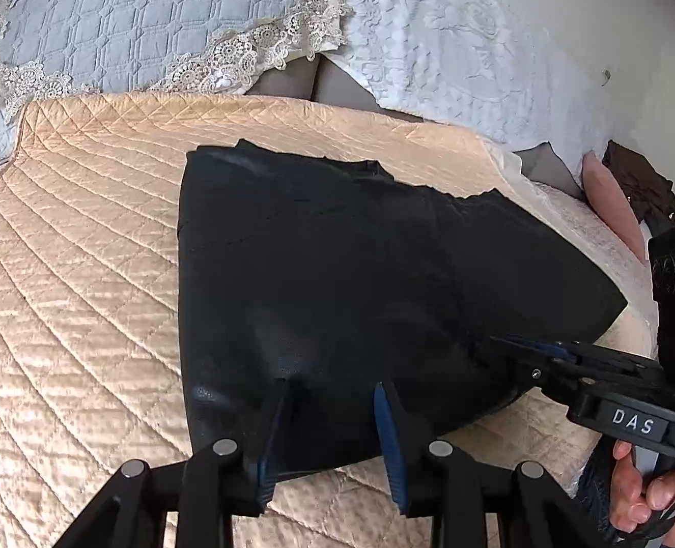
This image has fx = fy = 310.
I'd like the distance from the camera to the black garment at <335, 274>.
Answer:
17 centimeters
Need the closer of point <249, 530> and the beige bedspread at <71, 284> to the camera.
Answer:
Point <249, 530>
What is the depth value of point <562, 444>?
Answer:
16 centimeters
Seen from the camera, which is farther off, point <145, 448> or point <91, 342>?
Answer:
Point <91, 342>
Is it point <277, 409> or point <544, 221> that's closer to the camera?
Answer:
Point <277, 409>
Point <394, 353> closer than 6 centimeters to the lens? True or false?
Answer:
False
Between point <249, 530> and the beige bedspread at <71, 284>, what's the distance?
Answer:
18 centimeters
